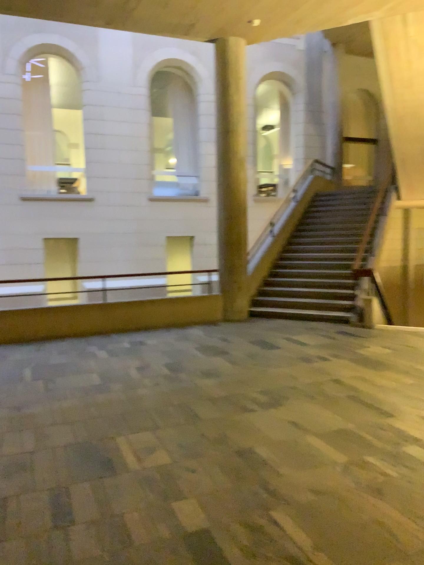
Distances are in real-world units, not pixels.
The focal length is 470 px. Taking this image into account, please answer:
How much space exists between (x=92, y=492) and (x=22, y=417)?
1.50 metres

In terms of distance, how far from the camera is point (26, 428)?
380 centimetres

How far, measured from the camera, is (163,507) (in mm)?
2670

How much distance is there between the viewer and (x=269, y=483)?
9.54 feet

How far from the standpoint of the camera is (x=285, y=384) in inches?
187

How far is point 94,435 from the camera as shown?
3658mm

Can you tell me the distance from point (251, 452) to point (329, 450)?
549 mm

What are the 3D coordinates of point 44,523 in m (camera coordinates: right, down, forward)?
(-0.90, 1.33, 2.55)

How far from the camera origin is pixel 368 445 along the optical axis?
342 cm

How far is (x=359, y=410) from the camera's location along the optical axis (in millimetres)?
4070

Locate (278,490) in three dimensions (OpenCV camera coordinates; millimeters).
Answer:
(402, 1281, 2832)

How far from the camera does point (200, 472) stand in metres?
3.06

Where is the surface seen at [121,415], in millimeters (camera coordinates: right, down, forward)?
(-769, 1190, 4055)

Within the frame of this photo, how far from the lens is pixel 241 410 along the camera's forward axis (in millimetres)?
4121
